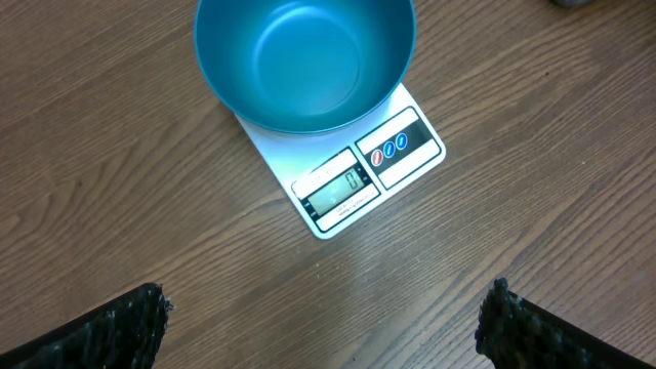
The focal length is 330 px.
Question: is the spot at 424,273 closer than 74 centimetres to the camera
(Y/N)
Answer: Y.

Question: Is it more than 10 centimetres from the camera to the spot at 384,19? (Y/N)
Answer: Y.

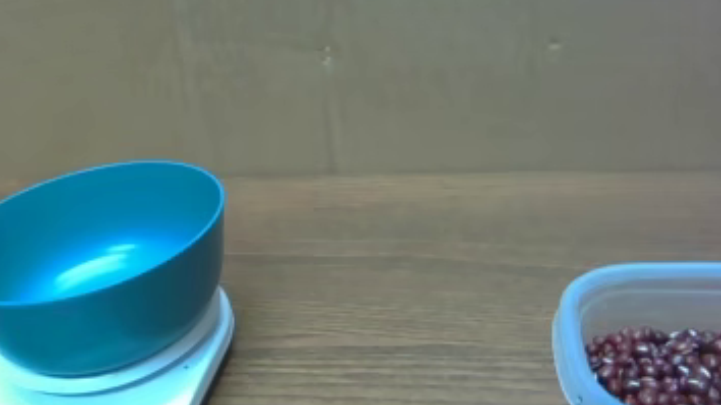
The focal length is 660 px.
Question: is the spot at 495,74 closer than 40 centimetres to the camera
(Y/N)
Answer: N.

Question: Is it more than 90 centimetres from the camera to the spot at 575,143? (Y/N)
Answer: N.

